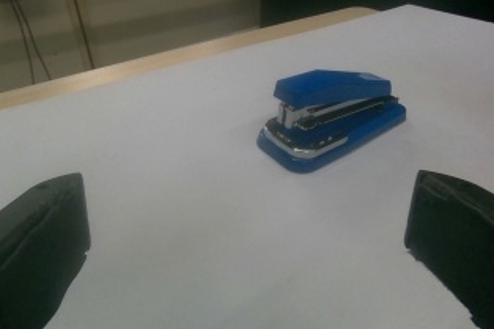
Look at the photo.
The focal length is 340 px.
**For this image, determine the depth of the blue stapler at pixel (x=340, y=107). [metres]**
0.267 metres

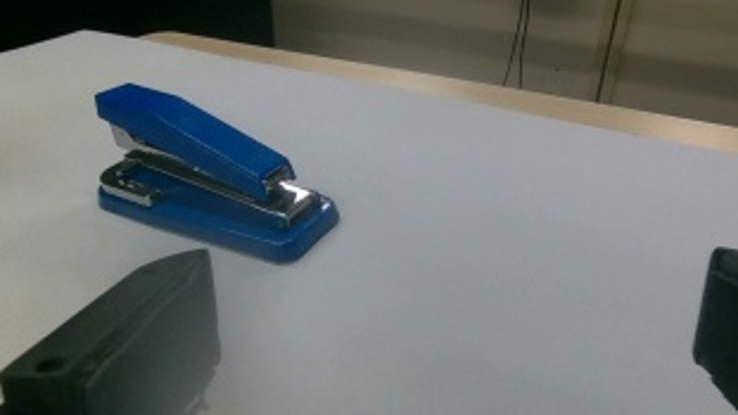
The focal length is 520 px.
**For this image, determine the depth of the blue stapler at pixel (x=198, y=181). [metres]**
0.261 metres

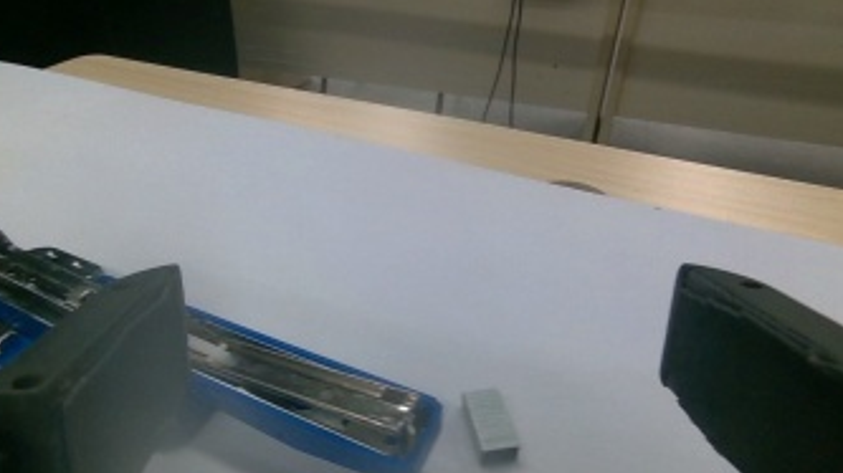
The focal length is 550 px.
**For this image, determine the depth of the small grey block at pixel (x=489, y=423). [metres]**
0.183 metres

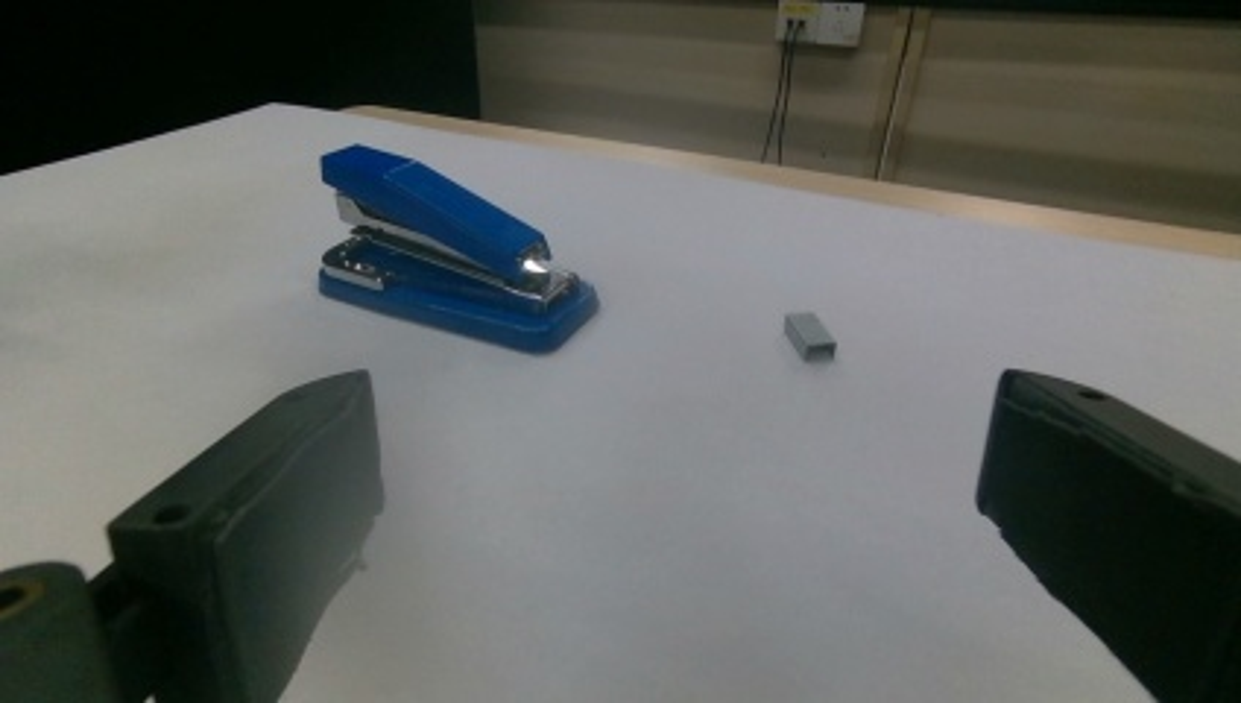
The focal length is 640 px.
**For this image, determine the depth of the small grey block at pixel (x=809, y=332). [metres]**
0.258 metres

